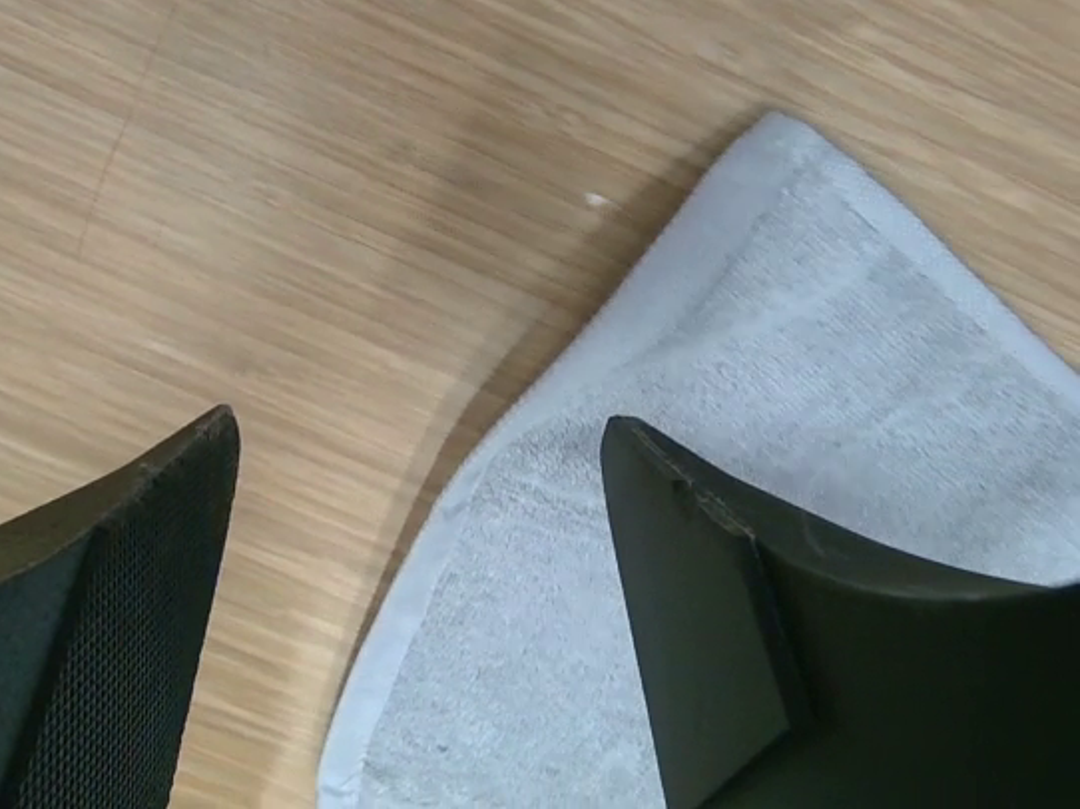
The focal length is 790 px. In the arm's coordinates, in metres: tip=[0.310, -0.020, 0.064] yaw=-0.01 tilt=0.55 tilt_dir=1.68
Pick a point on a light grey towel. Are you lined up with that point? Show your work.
Light grey towel: pixel (798, 331)
Where the gripper would land: (443, 339)
Gap right in the image ≈ 0.087 m
Gap up in the image ≈ 0.005 m
Image right, in the arm's axes = (cos(yaw), sin(yaw)) = (cos(-0.01), sin(-0.01)) = (1.000, -0.010)
Image up, in the arm's axes = (-sin(yaw), cos(yaw)) = (0.010, 1.000)
Move = gap right × image right + gap up × image up = 0.087 × (1.000, -0.010) + 0.005 × (0.010, 1.000) = (0.087, 0.004) m
Goal = tip + move = (0.310, -0.020) + (0.087, 0.004) = (0.397, -0.016) m
Distance to move = √(0.087² + 0.004²) = 0.087 m
Lined up (within 0.02 m)? 0.087 ≥ 0.02, so no
